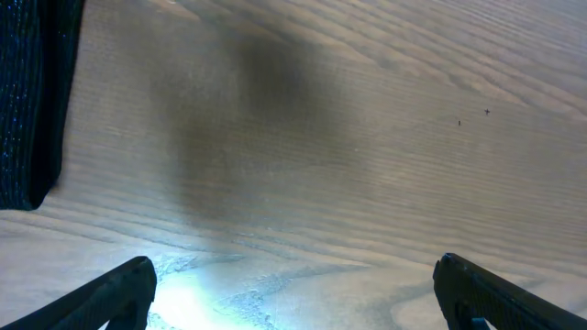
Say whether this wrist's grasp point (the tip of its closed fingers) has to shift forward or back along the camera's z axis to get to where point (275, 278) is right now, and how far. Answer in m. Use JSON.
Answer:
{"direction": "forward", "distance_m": 0.138}

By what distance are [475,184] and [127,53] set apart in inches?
12.91

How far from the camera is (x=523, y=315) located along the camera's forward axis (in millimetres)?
60

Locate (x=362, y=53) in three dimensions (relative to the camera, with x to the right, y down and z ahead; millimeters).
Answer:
(62, -103, 274)

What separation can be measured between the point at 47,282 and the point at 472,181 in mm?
357

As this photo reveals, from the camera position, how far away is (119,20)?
22.4 cm

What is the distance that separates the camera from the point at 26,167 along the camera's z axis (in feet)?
0.59

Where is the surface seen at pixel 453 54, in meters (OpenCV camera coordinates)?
(0.160, -0.113, 0.300)

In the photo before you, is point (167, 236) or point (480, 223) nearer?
point (167, 236)

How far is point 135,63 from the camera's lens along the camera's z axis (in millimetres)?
224

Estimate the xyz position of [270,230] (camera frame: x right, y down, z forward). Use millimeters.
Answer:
(-20, 51, 236)

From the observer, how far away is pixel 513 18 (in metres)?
0.33

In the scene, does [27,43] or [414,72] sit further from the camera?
[414,72]

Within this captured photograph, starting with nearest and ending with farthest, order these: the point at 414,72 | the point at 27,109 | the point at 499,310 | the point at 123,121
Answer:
1. the point at 499,310
2. the point at 27,109
3. the point at 123,121
4. the point at 414,72

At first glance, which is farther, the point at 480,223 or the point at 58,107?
the point at 480,223

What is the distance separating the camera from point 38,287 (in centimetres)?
19.4

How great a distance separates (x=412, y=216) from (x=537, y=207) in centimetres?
15.0

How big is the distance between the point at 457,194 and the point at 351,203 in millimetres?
110

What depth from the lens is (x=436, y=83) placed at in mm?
291

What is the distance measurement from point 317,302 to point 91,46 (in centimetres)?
26.2

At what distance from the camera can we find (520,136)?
311 millimetres

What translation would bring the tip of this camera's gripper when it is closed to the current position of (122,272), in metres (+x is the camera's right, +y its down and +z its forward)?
(-0.045, -0.005, -0.017)

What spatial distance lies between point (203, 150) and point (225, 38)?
0.10 m

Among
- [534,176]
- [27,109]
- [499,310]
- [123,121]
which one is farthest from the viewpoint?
[534,176]

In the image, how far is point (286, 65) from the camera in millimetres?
254

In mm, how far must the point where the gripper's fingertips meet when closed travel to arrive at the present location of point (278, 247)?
145

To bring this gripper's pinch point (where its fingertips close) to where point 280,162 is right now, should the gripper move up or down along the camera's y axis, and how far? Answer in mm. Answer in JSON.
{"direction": "up", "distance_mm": 36}
